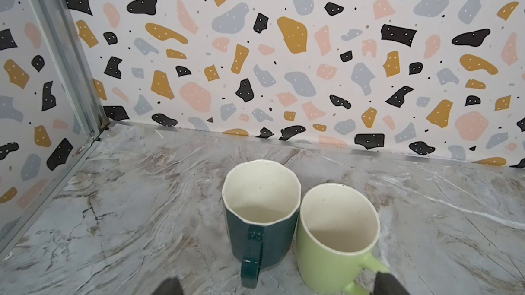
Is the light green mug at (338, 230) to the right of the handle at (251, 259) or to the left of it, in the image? right
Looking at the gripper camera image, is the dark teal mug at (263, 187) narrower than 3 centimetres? no
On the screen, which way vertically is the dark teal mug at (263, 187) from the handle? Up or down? up
